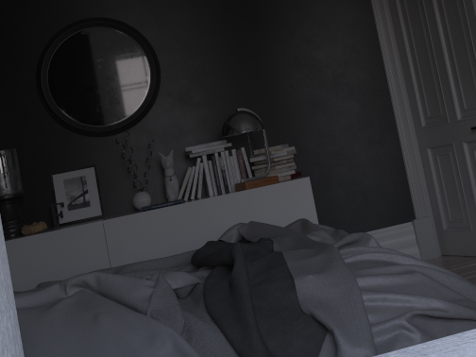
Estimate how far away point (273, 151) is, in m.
6.463
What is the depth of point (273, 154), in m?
6.439
